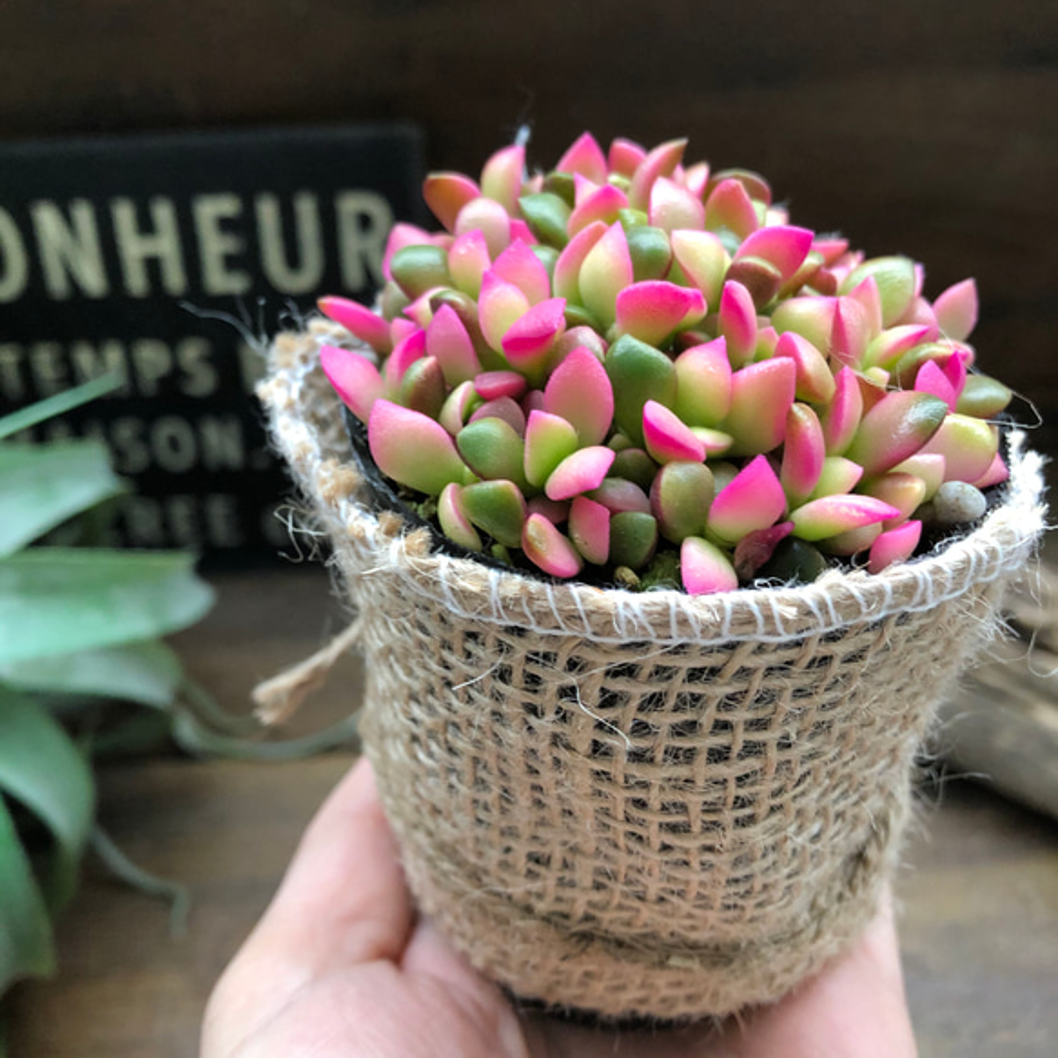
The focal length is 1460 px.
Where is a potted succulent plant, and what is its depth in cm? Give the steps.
Position in the image: (648, 563)
Edge pixels: (619, 142), (685, 1013)
Apparent size = sqrt((685 - 619)**2 + (1013 - 142)**2) = 873 px
Real size ~ 12.2 cm
Depth = focal length * real size / apparent size = 1460 * 12.2 / 873 = 20.4 cm
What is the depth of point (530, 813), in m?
0.22
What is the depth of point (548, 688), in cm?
20.0
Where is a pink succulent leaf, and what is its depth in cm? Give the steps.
Position in the image: (839, 516)
Edge pixels: (793, 523), (893, 507)
Apparent size = sqrt((893 - 793)**2 + (523 - 507)**2) = 101 px
Real size ~ 1.3 cm
Depth = focal length * real size / apparent size = 1460 * 1.3 / 101 = 18.8 cm
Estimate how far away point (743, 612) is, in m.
0.18
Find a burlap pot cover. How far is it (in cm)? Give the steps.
Position in the image: (643, 744)
Edge pixels: (371, 674), (904, 810)
Apparent size = sqrt((904 - 371)**2 + (810 - 674)**2) = 550 px
Real size ~ 8.0 cm
Depth = focal length * real size / apparent size = 1460 * 8.0 / 550 = 21.2 cm
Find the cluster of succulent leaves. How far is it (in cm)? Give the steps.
Position in the image: (663, 374)
Edge pixels: (320, 303), (995, 440)
Apparent size = sqrt((995 - 320)**2 + (440 - 303)**2) = 689 px
Real size ~ 9.4 cm
Depth = focal length * real size / apparent size = 1460 * 9.4 / 689 = 19.9 cm
